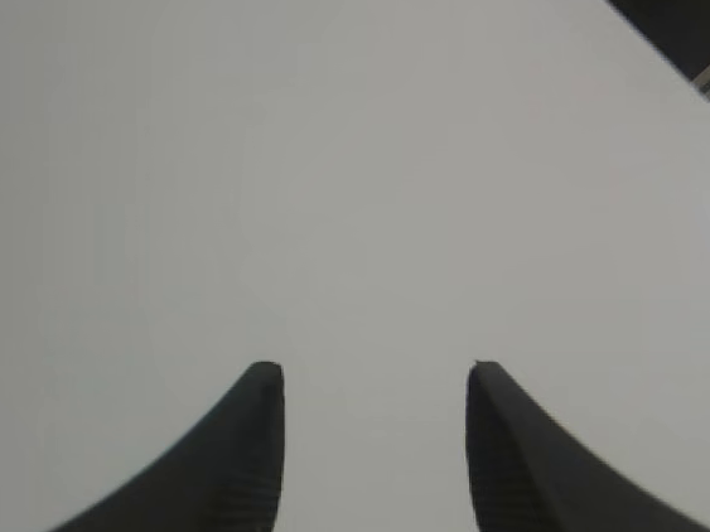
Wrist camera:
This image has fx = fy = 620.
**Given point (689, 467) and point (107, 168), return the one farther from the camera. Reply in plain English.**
Seen from the camera, of point (689, 467) and point (107, 168) the further one is point (689, 467).

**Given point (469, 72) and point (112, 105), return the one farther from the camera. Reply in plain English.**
Seen from the camera, of point (469, 72) and point (112, 105) the further one is point (469, 72).

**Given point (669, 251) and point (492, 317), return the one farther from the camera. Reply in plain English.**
Seen from the camera, of point (669, 251) and point (492, 317) the further one is point (669, 251).

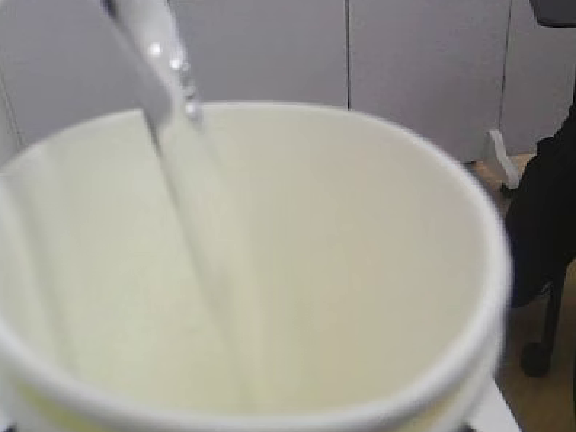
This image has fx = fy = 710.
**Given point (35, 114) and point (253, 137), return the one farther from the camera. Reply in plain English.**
Seen from the camera, of point (35, 114) and point (253, 137) the further one is point (35, 114).

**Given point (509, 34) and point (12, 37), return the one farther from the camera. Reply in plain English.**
Seen from the camera, of point (509, 34) and point (12, 37) the further one is point (509, 34).

